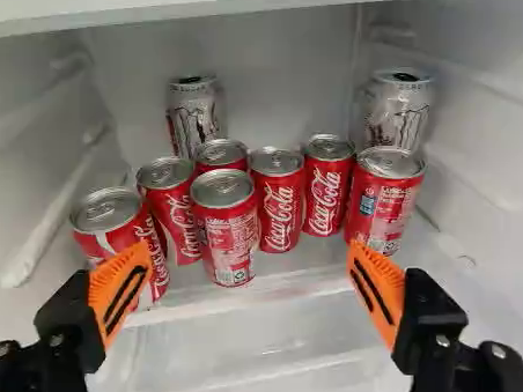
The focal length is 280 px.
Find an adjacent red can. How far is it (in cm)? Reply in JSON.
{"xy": [328, 191], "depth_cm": 27.4}
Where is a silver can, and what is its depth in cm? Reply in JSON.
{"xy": [193, 123], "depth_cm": 31.4}
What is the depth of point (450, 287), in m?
0.304
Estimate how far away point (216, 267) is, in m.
0.252
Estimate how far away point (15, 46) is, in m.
0.224
